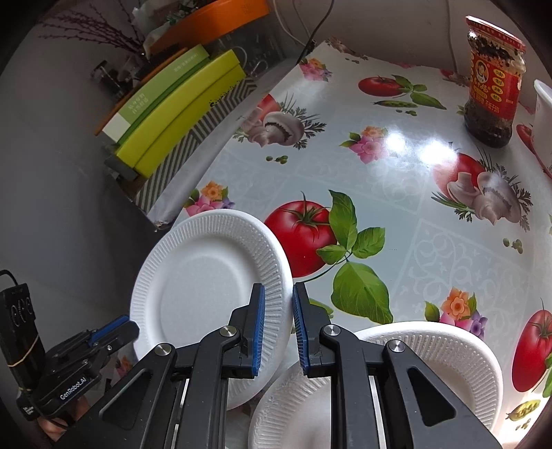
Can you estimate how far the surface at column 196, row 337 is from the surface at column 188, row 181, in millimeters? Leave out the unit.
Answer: 227
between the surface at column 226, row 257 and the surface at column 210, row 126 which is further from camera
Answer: surface at column 210, row 126
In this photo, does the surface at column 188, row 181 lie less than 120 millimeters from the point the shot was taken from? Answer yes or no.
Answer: No
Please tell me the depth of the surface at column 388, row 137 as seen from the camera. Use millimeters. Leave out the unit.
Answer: 176
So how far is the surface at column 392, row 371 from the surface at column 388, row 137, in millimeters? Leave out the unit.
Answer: 203
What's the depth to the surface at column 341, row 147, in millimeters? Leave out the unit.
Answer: 194
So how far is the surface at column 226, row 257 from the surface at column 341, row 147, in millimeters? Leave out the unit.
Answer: 152
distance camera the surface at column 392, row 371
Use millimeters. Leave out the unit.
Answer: 53
